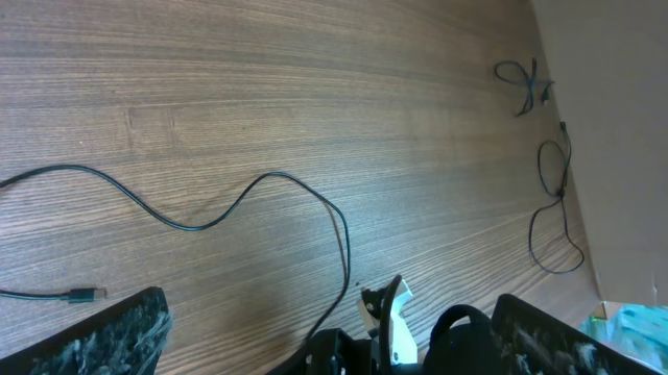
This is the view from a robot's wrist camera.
Input: How far away from the viewer does the spot at 252,320 sit?
Output: Roughly 33.9 cm.
Input: Please estimate how far the spot at 194,158 lies from the spot at 114,88.
Output: Roughly 9.1 cm.
Input: depth of the spot at 636,178 relative to the spot at 122,270, how much more
Output: Roughly 46.8 cm.
Input: Of the spot at 114,88 and the spot at 239,117, which lies nearer to the camera?
Output: The spot at 114,88.
